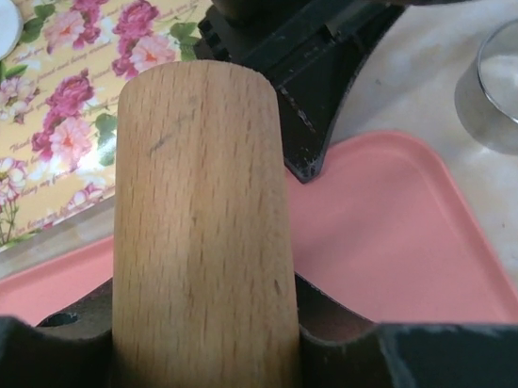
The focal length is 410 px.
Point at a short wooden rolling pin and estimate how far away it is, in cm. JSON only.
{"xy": [204, 315], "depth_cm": 6.5}
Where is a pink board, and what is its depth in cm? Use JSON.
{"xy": [394, 250], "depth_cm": 22.9}
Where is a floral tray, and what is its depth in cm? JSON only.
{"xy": [10, 121], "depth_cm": 28.8}
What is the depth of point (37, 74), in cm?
29.5
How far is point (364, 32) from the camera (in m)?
0.180
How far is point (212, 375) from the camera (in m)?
0.063
